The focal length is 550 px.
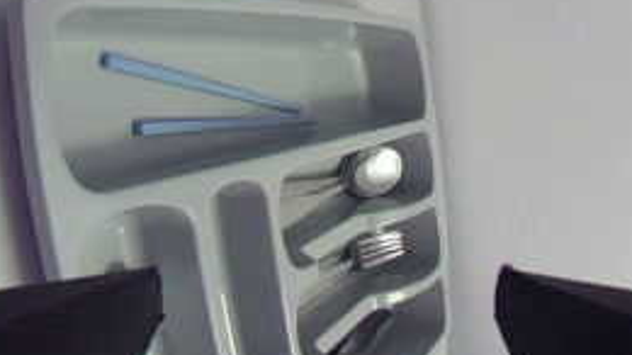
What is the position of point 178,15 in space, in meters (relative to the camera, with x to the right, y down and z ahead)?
(-0.064, -0.074, 0.242)

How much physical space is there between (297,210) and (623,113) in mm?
435

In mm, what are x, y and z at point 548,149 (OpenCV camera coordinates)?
(282, -31, 631)

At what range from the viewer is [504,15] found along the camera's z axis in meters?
0.620

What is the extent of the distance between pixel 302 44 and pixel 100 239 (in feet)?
0.729

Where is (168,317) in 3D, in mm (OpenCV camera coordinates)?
(-70, 67, 251)

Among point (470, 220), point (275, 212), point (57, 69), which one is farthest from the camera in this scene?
point (470, 220)

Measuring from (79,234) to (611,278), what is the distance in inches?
25.24

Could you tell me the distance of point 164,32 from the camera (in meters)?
0.268

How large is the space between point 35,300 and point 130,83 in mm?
206

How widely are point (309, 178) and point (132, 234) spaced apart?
0.166 m

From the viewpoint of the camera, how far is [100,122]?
0.786 ft

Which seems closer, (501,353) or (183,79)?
(183,79)

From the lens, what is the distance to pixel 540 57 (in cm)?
61.0

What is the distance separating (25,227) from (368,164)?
289 millimetres

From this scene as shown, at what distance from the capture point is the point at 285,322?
28.4cm

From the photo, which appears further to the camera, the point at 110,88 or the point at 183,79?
the point at 183,79

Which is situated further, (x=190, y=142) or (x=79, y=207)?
(x=190, y=142)

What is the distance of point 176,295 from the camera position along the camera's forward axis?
0.807ft

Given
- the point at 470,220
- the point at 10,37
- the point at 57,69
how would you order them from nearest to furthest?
the point at 10,37 < the point at 57,69 < the point at 470,220

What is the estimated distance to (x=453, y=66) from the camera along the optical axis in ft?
2.183

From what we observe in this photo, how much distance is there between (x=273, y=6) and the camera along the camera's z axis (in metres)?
0.284

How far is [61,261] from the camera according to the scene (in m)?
0.183
